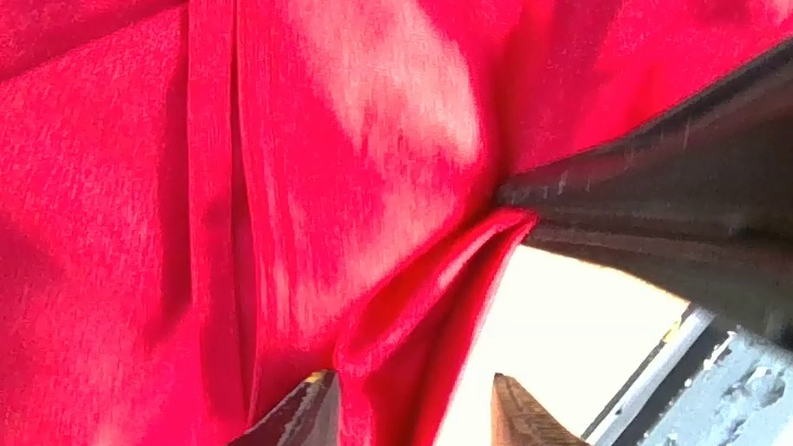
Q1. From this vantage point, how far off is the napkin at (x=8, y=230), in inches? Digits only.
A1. 4.7

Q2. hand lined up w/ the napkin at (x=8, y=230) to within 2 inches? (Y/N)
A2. N

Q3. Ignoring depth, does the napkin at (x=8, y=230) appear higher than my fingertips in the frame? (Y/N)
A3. Y

